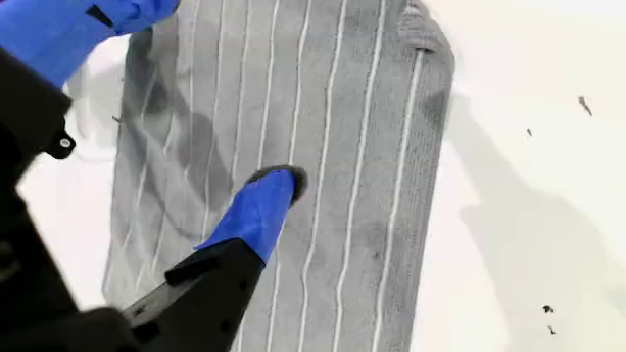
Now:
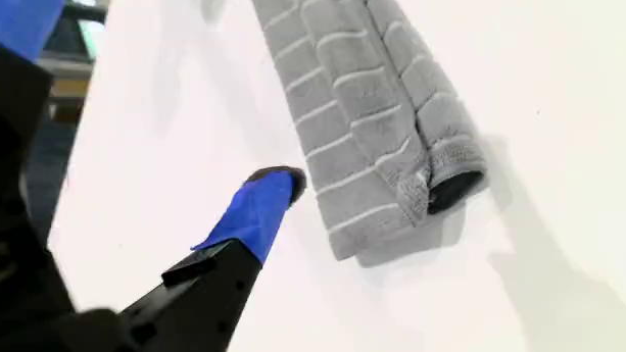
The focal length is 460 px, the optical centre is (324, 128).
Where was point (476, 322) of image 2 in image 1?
out of view
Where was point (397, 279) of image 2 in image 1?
out of view
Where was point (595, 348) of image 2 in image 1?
out of view
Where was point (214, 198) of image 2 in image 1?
out of view
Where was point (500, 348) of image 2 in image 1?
out of view
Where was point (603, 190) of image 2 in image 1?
out of view
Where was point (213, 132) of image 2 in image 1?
out of view
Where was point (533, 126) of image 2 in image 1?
out of view
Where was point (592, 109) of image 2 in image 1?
out of view
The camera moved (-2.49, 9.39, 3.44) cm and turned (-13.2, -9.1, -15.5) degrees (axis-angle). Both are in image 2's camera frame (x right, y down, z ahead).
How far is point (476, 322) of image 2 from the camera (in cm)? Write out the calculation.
Same point in image 1: out of view, so can't triangulate
Depth by eye: about 21.7 cm
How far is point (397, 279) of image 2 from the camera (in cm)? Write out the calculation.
Same point in image 1: out of view, so can't triangulate
Depth by eye: about 24.9 cm
